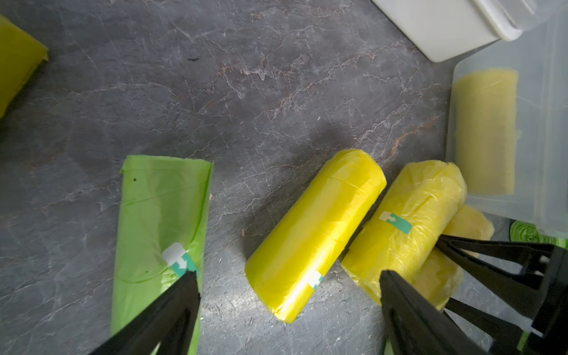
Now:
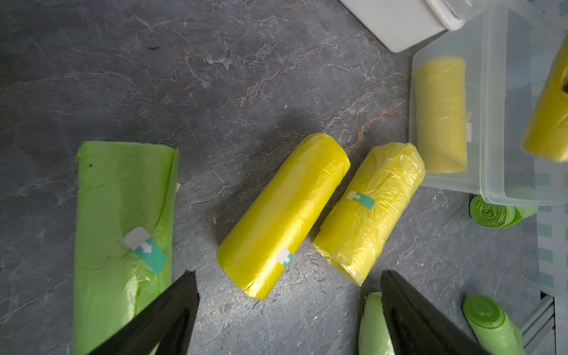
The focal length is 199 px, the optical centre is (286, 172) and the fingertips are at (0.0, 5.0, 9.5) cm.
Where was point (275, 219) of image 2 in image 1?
[306, 238]
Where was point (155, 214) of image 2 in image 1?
[191, 230]
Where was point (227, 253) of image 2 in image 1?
[256, 270]
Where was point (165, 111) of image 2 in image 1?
[201, 122]
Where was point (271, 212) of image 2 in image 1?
[303, 232]
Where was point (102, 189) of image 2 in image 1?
[144, 204]
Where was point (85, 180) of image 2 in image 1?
[128, 193]
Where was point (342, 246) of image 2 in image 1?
[375, 273]
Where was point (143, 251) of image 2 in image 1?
[178, 267]
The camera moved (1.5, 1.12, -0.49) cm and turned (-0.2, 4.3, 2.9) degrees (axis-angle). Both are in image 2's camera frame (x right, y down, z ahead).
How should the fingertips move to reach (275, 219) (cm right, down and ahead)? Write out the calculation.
In image 1: (306, 238)
Lens distortion: small
With the camera's turn undone = (306, 238) rotated by (0.2, -4.3, -2.9) degrees = (294, 236)
Disparity in x = 294 - 275 = 19 px
Pixels from centre = 294 - 286 = 8 px
Depth = (focal length * move right - pixels from centre * move ahead) / disparity = (199 * 1.5 - 8 * (-0.49)) / 19 = (298.5 - (-3.92)) / 19 = 302.42 / 19 = 15.9 cm
Right of the camera: about -0.9 cm
Down from the camera: about 3.5 cm
Offset = (right, down, depth) - fingertips = (-0.9, 3.5, 15.9) - (0.0, 5.0, 9.5) = (-0.9, -1.5, 6.4) cm
Would closing now pinch that exact spot? no
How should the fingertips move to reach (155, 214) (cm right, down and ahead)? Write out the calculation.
In image 1: (191, 230)
Lens distortion: small
With the camera's turn undone = (191, 230) rotated by (0.2, -4.3, -2.9) degrees = (175, 237)
Disparity in y = 237 - 214 = 23 px
Pixels from centre = 237 - 172 = 65 px
Depth = (focal length * move down - pixels from centre * move ahead) / disparity = (199 * 1.12 - 65 * (-0.49)) / 23 = (222.88 - (-31.85)) / 23 = 254.73 / 23 = 11.1 cm
Right of the camera = (x - centre x) * depth / focal length = (155 - 286) * 11.1 / 199 = -7.3 cm
Down from the camera = (y - centre y) * depth / focal length = (214 - 172) * 11.1 / 199 = 2.3 cm
Offset = (right, down, depth) - fingertips = (-7.3, 2.3, 11.1) - (0.0, 5.0, 9.5) = (-7.3, -2.7, 1.6) cm
Would closing now pinch that exact spot? no
